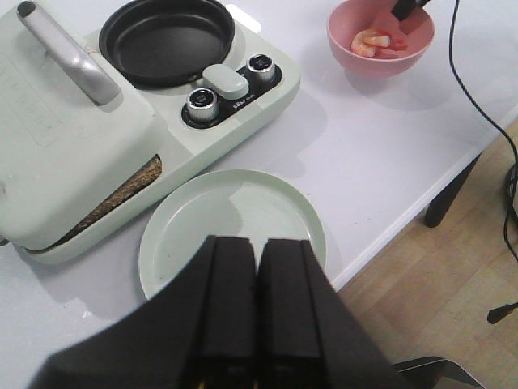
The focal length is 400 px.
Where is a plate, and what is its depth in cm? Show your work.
Pixel: (251, 204)
Endpoints: (142, 242), (315, 211)
Size in the image = √((315 - 142)² + (242 - 211)²) = 176 px
Physical size ≈ 17.7 cm
Distance from the camera = focal length × physical size / size in the image = 400 × 17.7 / 176 = 40.2 cm
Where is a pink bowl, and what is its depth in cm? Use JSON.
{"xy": [353, 16], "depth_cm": 54.9}
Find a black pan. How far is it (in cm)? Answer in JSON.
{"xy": [160, 42], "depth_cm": 51.5}
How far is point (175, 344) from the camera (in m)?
0.07
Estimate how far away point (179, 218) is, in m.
0.42
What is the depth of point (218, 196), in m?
0.44
